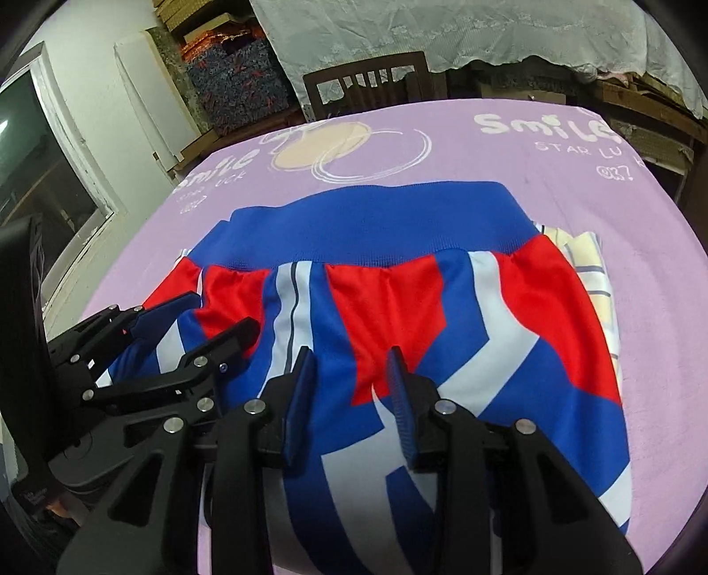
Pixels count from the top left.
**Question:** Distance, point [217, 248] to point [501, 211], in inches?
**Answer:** approx. 7.5 in

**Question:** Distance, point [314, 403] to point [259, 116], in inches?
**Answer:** approx. 56.1 in

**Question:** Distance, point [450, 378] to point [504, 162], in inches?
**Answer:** approx. 9.9 in

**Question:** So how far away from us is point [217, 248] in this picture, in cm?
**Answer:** approx. 18.2 cm

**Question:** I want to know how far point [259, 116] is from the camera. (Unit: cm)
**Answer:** approx. 110.5 cm

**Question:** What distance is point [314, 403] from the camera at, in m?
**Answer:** approx. 0.106 m

